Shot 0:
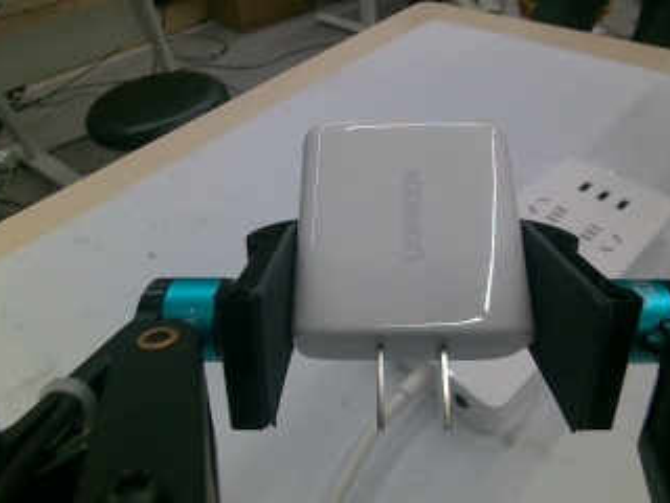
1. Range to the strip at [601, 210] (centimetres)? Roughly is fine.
30 centimetres
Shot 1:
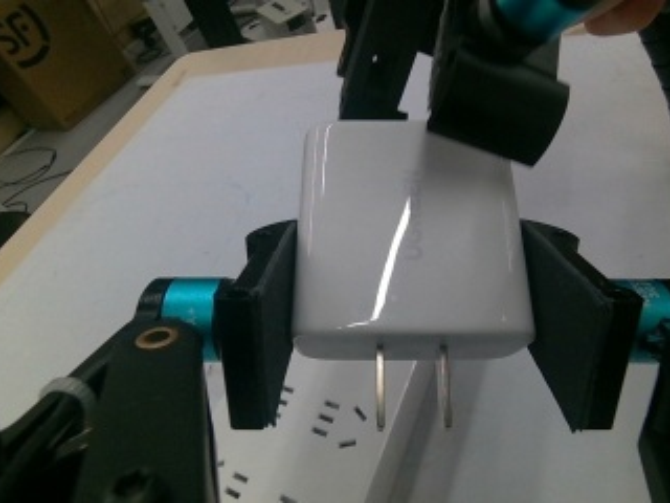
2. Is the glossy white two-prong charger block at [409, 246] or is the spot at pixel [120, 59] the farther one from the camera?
The spot at pixel [120, 59]
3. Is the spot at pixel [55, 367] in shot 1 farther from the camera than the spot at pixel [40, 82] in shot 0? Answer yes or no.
No
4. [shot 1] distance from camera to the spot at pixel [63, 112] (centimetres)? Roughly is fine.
233 centimetres
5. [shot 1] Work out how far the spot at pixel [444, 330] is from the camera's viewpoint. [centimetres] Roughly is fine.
7 centimetres
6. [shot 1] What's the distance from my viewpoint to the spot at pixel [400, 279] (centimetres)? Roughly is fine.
8 centimetres
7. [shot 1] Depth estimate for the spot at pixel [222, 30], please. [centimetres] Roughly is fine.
141 centimetres
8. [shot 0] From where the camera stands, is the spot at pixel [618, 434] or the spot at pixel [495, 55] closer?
The spot at pixel [618, 434]
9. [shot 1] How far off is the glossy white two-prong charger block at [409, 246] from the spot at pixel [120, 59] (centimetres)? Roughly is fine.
293 centimetres
